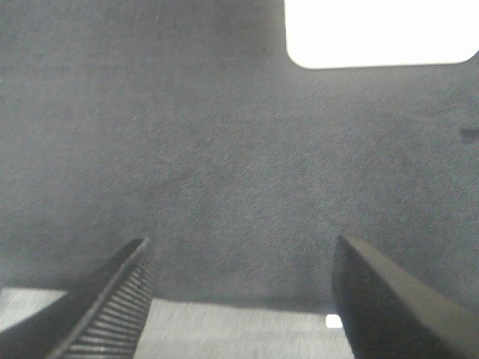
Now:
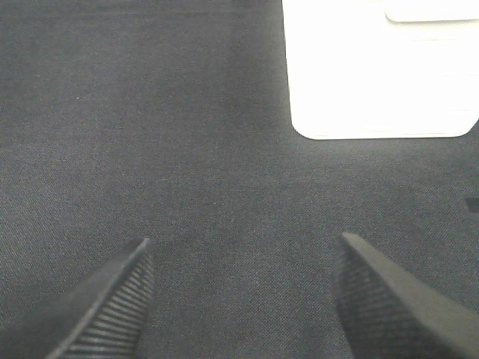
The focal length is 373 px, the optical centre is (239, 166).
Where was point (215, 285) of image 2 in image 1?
[210, 220]
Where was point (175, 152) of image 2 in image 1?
[165, 85]
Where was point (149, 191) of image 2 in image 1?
[140, 128]
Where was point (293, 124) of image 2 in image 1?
[288, 52]
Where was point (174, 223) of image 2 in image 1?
[167, 160]
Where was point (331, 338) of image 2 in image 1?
[319, 266]
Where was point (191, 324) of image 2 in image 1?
[190, 256]
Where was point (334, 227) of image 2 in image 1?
[327, 162]
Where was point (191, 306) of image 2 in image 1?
[188, 240]
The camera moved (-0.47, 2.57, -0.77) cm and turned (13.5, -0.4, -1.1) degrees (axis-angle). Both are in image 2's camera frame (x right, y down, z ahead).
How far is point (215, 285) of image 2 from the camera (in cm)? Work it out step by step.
Same point in image 1: (210, 220)
Lens distortion: small
Corrected for the turn = (210, 220) rotated by (-13.5, 0.4, 1.1) degrees = (209, 314)
Shift in y = 314 - 285 = 29 px
Pixels from centre = 314 - 166 = 148 px
Depth = (focal length · move down - pixels from centre · move ahead) / shift = (373 · 2.57 - 148 · (-0.77)) / 29 = (958.61 - (-113.96)) / 29 = 1072.57 / 29 = 37.0 cm
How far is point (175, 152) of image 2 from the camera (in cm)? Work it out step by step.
Same point in image 1: (165, 85)
Lens distortion: small
Corrected for the turn = (165, 85) rotated by (-13.5, 0.4, 1.1) degrees = (170, 173)
Shift in y = 173 - 152 = 21 px
Pixels from centre = 173 - 166 = 7 px
Depth = (focal length · move down - pixels from centre · move ahead) / shift = (373 · 2.57 - 7 · (-0.77)) / 21 = (958.61 - (-5.39)) / 21 = 964 / 21 = 45.9 cm
